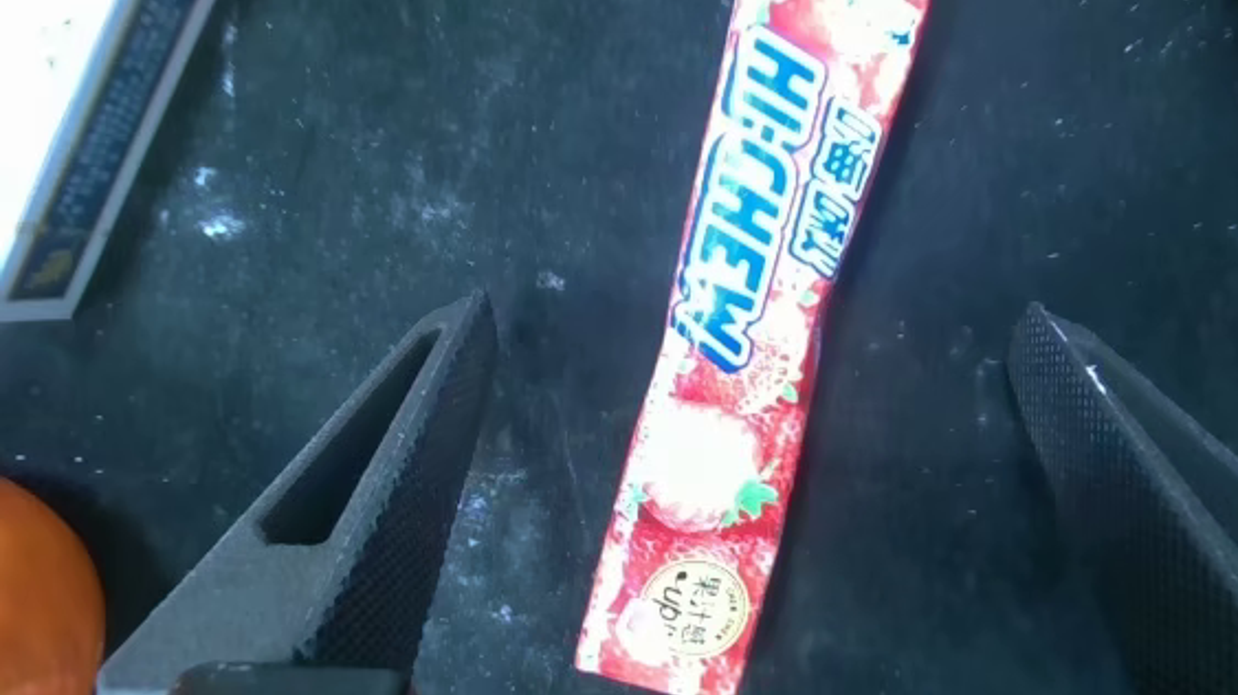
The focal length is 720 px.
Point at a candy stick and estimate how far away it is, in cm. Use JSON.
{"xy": [757, 333], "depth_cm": 11.6}
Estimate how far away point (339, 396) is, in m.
0.141
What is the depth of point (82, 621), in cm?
13.0
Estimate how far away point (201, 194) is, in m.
0.136
